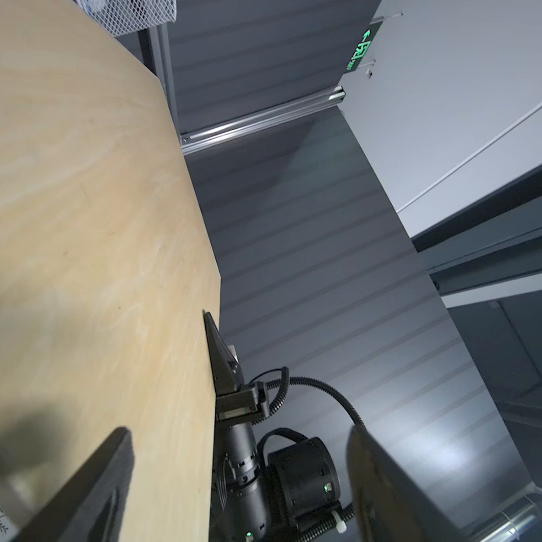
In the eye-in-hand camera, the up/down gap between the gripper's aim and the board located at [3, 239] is 5.6 cm up.
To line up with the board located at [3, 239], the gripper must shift left.
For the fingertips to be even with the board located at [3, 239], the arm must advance 1.7 cm.
